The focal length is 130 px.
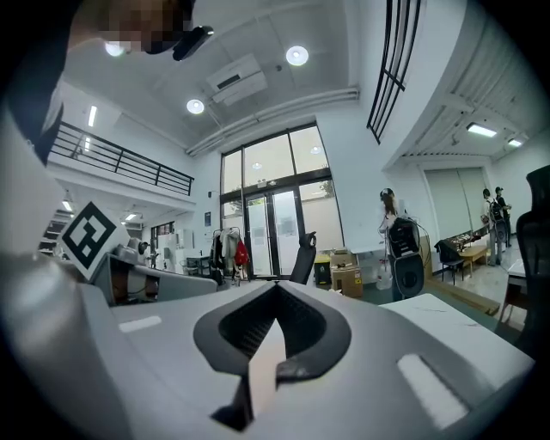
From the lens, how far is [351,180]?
260.0 cm

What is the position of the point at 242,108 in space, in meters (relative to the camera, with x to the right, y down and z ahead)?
(-1.130, -3.566, 3.401)

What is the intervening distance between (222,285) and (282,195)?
9.174 ft

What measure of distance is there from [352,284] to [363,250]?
65.5cm

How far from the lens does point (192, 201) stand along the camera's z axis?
154.57 inches

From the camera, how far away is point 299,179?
3249 mm

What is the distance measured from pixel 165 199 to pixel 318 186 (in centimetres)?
437.0

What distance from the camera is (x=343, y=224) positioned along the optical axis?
260.5 centimetres

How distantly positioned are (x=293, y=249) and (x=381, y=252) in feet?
6.288

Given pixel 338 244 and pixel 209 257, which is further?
pixel 209 257

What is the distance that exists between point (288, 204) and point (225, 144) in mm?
3023

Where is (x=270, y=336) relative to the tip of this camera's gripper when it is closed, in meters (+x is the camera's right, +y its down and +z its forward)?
(-0.017, 0.350, 0.240)

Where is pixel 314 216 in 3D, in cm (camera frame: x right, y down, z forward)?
(89.1, -2.1, 306.6)

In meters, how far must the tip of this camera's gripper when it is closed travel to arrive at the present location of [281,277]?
3.345

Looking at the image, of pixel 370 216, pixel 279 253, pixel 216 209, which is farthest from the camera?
pixel 216 209

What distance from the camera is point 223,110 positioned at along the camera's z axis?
329.5cm

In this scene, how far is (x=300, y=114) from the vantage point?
10.290 ft

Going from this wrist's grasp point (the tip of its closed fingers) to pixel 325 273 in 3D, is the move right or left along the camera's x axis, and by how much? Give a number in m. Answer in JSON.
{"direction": "right", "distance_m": 1.006}

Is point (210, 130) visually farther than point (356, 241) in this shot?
Yes

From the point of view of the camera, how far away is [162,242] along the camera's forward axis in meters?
3.953

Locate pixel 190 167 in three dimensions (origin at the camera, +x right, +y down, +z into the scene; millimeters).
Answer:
(-3275, -1911, 4144)

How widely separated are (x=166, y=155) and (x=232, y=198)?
2.752 metres

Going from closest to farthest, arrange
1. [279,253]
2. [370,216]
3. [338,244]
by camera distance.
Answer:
[370,216] < [338,244] < [279,253]

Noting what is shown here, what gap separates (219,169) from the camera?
4110 millimetres

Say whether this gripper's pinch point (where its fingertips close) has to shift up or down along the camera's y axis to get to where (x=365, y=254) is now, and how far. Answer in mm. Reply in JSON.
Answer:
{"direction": "down", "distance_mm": 630}

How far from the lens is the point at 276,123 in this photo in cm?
332.4

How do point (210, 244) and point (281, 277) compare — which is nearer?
point (281, 277)
